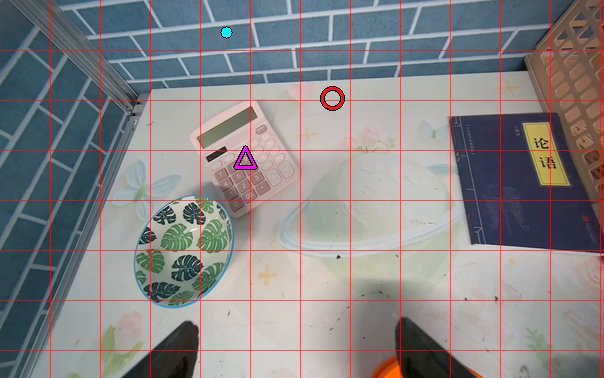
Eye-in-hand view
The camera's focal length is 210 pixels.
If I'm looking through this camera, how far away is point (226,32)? About 350mm from the camera.
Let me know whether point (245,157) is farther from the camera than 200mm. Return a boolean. True
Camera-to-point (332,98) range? Its depth is about 371mm.
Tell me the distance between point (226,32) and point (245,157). About 205mm apart.
